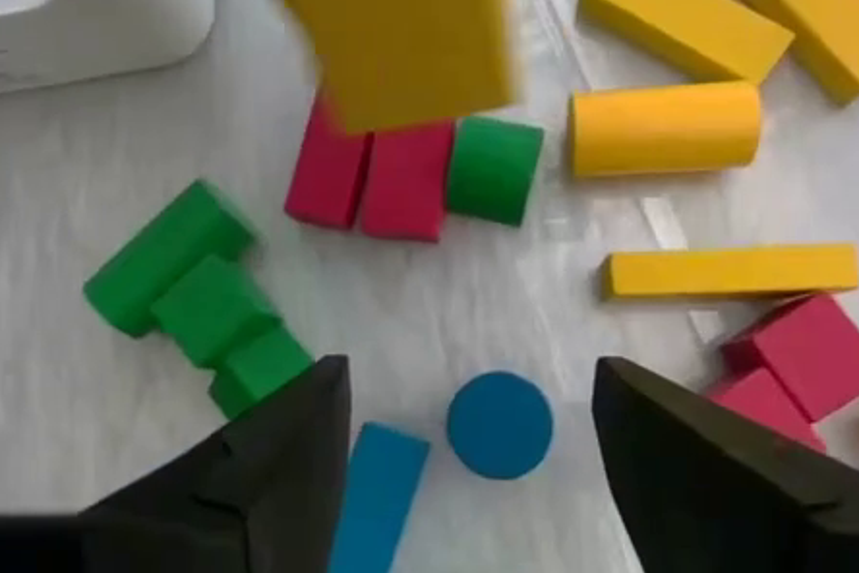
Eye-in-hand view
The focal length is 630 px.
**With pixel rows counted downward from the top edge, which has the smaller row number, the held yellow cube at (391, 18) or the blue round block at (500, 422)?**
the held yellow cube

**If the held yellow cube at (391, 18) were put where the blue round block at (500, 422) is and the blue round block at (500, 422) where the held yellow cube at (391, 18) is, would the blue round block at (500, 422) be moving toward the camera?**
yes

